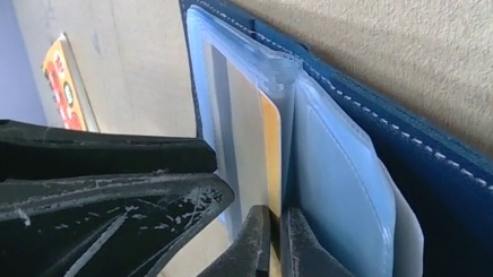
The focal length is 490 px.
Q: Suppose you stand behind the camera facing the same way. Which shoulder, left or right, is the card holder at (490, 218) farther from?
(A) right (B) left
A: B
Q: If this photo were rotated 180 degrees, would the card holder at (490, 218) end up left of centre?
(A) yes (B) no
A: A
